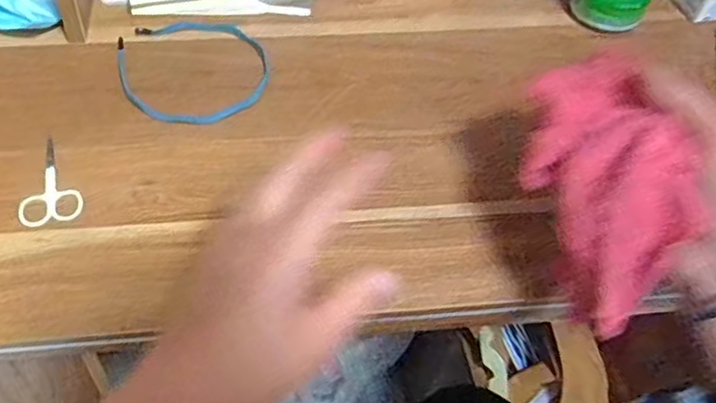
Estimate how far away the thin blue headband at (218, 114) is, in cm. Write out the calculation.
Edge pixels: (118, 74), (271, 74)
Actual size ≈ 13.1 cm
Size in pixels = 271 - 118 = 153 px
Focal length ≈ 640 px
Depth = focal length × actual size / size in pixels = 640 × 13.1 / 153 = 54.8 cm
